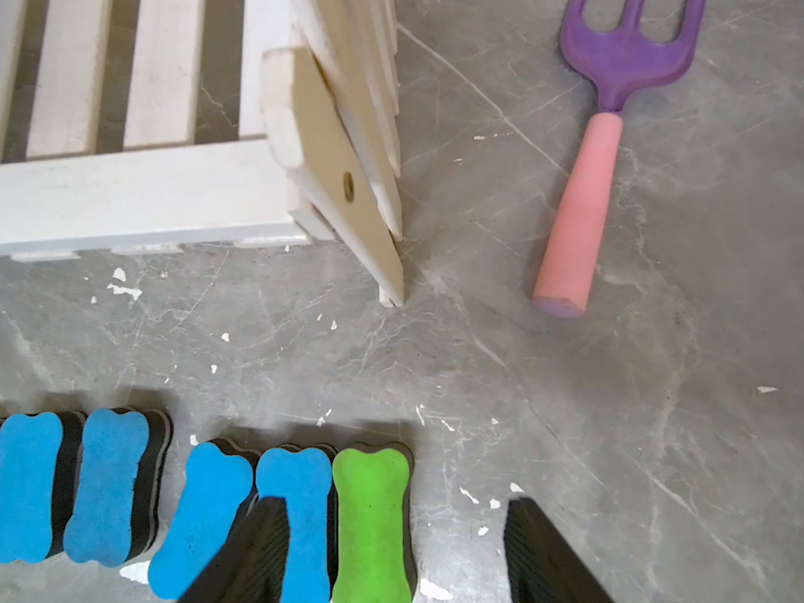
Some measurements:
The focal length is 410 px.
the green eraser at column 374, row 583 forward distance from tips along the gripper's pointing direction:
49 mm
the purple garden fork at column 626, row 63 approach depth from fingertips:
195 mm
sideways move to the purple garden fork at column 626, row 63:
Right by 130 mm
the purple garden fork at column 626, row 63 offset above or below gripper aim (wrist camera):
Up by 89 mm
left-right and up-down from the gripper's centerline to the green eraser at column 374, row 583:
Left by 8 mm, then down by 111 mm
